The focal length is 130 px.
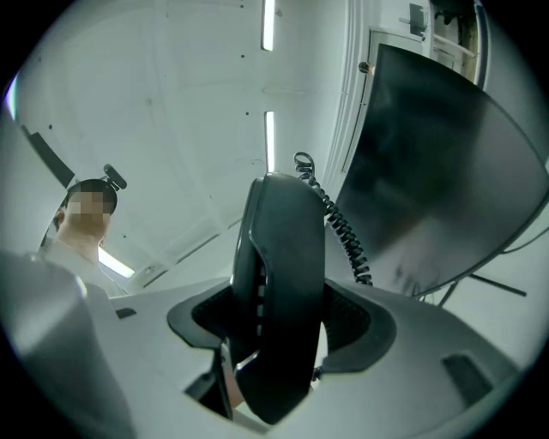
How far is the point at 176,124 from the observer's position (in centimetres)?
133.5

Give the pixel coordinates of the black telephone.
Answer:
(284, 256)

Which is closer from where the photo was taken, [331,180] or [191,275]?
[191,275]

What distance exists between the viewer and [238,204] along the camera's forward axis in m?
3.343

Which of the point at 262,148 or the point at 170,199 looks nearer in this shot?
the point at 170,199

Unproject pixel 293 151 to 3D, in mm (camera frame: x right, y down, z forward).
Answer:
(504, -1974, 3639)

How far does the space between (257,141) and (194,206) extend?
197.4 cm

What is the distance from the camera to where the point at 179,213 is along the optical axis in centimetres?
218.9

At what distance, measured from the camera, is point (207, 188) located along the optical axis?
7.859 feet

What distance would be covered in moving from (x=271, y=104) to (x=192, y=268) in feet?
13.127

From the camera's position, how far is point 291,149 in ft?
11.695

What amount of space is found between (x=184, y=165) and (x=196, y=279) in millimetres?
2226

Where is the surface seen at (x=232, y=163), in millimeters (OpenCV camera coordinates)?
(-932, -1135, 2552)

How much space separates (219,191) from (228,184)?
0.864ft

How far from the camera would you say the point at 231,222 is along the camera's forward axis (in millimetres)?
3443

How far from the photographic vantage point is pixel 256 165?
3079 millimetres

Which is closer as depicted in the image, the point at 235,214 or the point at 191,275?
the point at 191,275

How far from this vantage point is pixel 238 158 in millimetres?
2587
